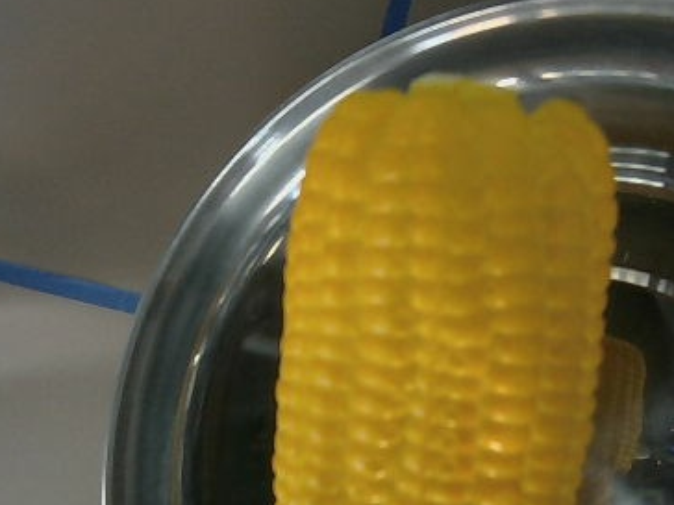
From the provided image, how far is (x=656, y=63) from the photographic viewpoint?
22.2cm

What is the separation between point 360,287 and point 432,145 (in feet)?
0.08

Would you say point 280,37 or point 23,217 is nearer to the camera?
point 280,37

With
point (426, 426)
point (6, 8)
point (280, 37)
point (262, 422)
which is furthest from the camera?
point (6, 8)

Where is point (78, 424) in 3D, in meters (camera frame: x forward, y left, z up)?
(0.408, 0.124, -0.083)

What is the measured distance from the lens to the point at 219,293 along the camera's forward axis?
254 mm

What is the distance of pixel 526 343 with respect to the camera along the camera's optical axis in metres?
0.13

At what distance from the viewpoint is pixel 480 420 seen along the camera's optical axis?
13.2 cm

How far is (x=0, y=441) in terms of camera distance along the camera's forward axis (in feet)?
1.39

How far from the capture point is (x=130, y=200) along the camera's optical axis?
1.374 feet

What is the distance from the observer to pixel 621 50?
0.22 meters

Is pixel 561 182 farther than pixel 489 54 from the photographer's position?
No

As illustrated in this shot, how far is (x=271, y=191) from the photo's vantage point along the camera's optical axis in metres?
0.25

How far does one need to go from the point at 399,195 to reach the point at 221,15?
0.31 metres

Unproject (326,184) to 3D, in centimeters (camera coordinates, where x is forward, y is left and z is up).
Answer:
(14.0, 0.2, 1.1)

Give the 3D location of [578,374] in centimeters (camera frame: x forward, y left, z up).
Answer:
(13.6, -3.9, -2.0)

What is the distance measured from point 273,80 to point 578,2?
0.20 metres

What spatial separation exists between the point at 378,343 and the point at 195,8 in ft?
1.07

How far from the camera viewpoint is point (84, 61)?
0.44 metres

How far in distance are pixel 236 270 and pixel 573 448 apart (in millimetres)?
138

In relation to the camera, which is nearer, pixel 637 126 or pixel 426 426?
pixel 426 426

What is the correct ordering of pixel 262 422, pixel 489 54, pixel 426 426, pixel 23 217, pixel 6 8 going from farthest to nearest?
1. pixel 6 8
2. pixel 23 217
3. pixel 262 422
4. pixel 489 54
5. pixel 426 426

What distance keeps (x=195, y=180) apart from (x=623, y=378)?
21.9 centimetres
